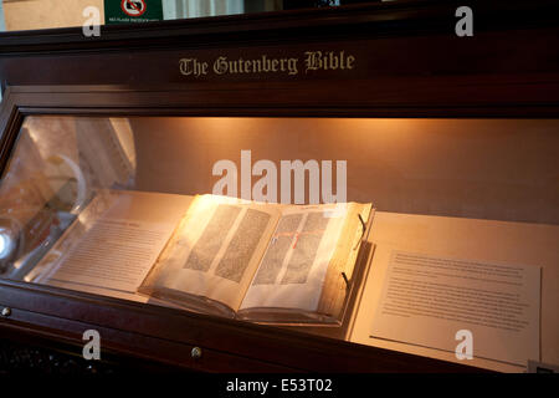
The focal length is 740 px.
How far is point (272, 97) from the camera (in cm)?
227.3
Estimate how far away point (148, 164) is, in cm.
274.9
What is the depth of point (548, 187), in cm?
212.2
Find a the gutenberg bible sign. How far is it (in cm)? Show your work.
Position in the image: (268, 64)
Endpoints: (179, 67), (354, 61)
Apparent span = sqrt((354 - 179)^2 + (67 - 61)^2) = 175 px
True span ≈ 54.0 cm
Distance from the camera = focal length * true span / apparent span = 740 * 54.0 / 175 = 228.3 cm
